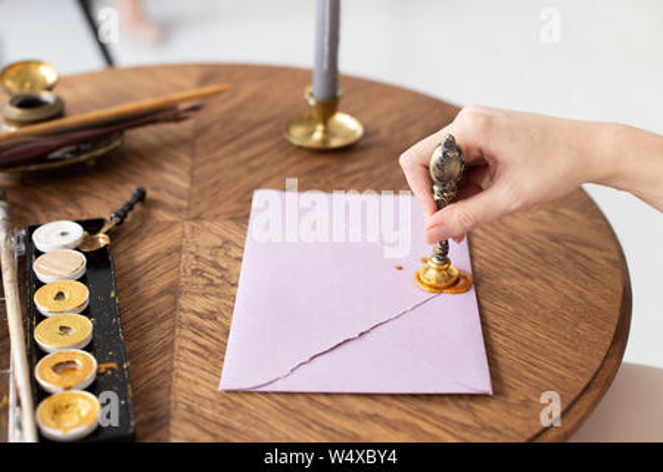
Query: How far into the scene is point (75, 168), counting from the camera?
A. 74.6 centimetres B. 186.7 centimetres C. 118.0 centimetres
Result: A.
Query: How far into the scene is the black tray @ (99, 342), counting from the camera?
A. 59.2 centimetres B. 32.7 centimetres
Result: A.
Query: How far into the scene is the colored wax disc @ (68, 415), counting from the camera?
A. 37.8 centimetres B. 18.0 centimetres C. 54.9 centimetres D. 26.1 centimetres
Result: C.
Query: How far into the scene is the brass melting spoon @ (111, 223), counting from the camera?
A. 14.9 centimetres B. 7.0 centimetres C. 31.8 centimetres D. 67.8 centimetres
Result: D.
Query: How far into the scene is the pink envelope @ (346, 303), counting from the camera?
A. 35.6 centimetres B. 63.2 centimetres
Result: B.
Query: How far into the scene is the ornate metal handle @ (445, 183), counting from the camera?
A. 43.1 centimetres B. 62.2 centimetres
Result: B.
